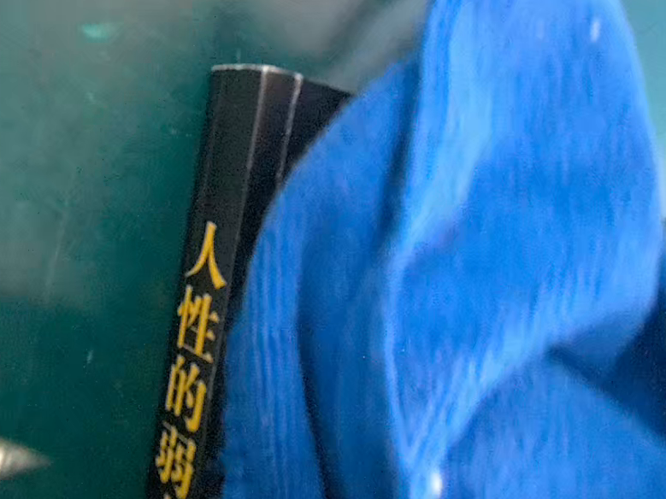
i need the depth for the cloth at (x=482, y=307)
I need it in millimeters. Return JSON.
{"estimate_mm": 82}
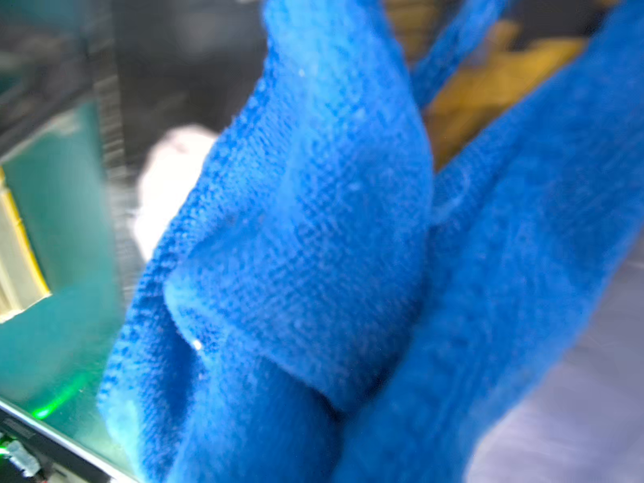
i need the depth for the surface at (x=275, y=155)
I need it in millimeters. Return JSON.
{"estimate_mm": 71}
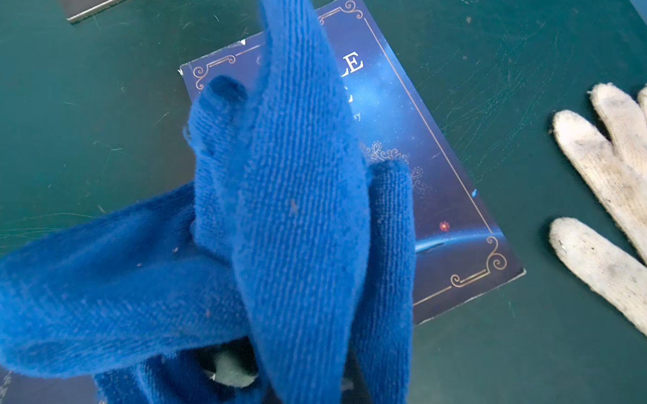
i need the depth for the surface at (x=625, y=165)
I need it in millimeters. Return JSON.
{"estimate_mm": 232}
